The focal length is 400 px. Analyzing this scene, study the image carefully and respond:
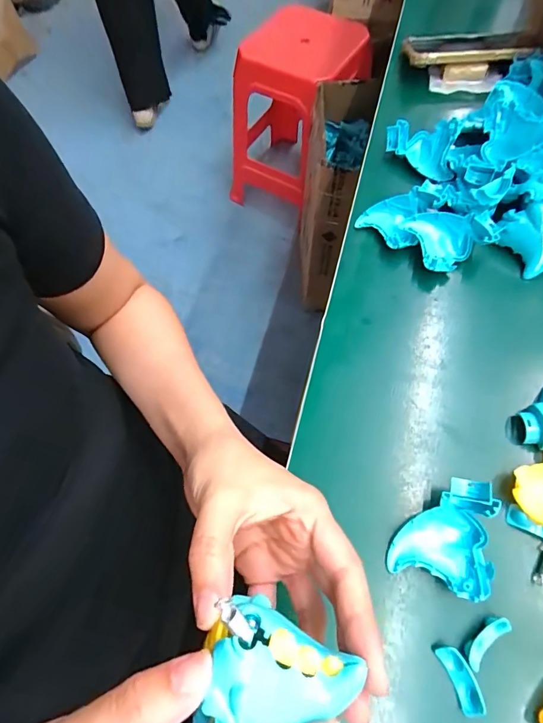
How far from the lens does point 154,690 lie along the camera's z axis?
13.9 centimetres

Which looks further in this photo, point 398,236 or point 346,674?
point 398,236

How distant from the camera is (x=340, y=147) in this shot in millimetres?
888

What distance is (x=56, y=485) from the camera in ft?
0.84

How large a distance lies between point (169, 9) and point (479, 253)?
1663 millimetres

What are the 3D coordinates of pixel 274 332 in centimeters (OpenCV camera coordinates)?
(0.9, -8.3, 114.2)

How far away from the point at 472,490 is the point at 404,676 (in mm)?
118

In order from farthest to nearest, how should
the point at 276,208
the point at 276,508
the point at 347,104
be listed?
the point at 276,208 → the point at 347,104 → the point at 276,508

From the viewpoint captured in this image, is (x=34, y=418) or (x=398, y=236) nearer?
(x=34, y=418)

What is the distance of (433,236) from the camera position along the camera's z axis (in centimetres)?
35.7

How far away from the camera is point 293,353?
3.609 ft

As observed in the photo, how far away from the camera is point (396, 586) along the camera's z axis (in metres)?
0.26

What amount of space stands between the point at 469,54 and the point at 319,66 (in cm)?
72.1

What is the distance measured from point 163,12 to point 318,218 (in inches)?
48.57

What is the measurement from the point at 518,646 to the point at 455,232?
307mm

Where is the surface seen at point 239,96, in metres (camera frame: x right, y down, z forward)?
(-0.085, -0.693, 1.039)

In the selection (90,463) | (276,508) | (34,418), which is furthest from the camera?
(90,463)

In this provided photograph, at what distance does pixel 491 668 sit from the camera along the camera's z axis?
0.782 feet

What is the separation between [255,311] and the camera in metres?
1.11

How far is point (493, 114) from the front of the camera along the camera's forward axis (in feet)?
1.17

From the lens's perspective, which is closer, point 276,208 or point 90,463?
point 90,463

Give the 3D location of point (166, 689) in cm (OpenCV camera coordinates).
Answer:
(-3.7, 11.5, 14.0)

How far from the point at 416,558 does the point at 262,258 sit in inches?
43.04
